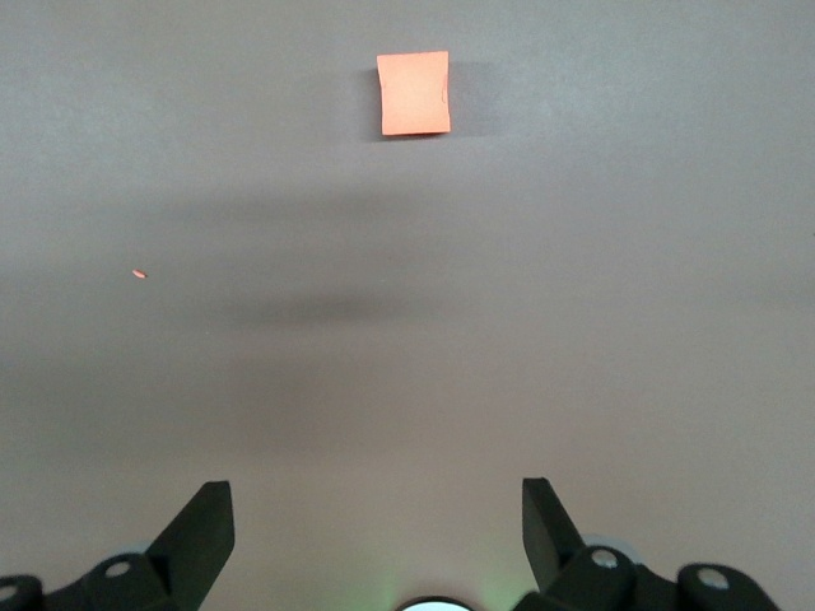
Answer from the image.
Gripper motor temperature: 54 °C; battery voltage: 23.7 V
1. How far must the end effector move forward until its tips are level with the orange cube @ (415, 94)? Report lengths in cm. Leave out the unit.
27.3
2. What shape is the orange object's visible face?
Roughly square
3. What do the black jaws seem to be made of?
Hard plastic or metal
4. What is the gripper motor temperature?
54 °C
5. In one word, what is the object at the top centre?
Block
